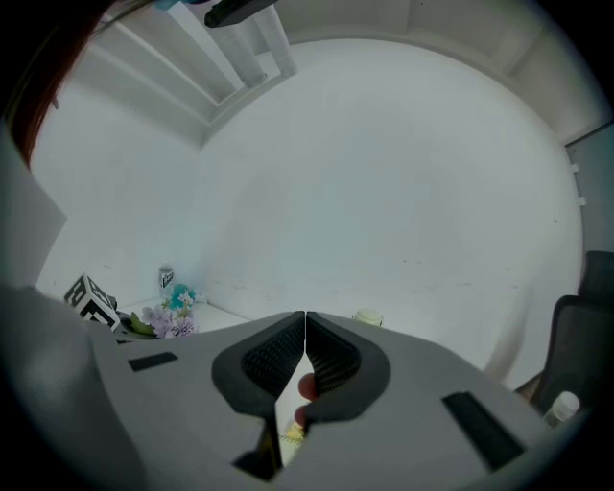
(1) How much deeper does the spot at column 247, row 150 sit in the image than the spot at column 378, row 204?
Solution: About 11.8 centimeters.
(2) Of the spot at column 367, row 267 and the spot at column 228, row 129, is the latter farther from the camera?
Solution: Yes
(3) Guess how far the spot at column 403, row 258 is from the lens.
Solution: It's roughly 41.7 centimeters from the lens.
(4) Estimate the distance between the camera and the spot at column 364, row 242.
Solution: The depth is 44.6 centimeters.
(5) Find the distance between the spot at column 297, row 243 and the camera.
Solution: It's roughly 49.6 centimeters from the lens.
